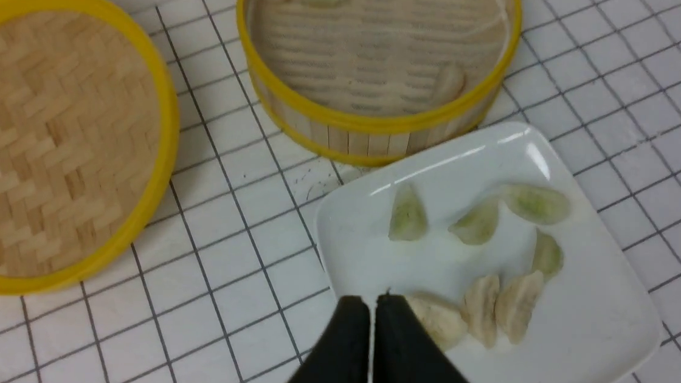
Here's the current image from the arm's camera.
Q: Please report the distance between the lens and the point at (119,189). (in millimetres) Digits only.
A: 472
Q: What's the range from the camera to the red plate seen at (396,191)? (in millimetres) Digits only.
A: No red plate visible.
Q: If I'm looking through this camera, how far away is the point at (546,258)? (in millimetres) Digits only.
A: 457
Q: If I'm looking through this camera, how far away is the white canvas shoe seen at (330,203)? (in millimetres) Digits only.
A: No white canvas shoe visible.
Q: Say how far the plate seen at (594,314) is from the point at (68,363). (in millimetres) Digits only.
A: 428
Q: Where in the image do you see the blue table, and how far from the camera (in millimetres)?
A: Not in frame.
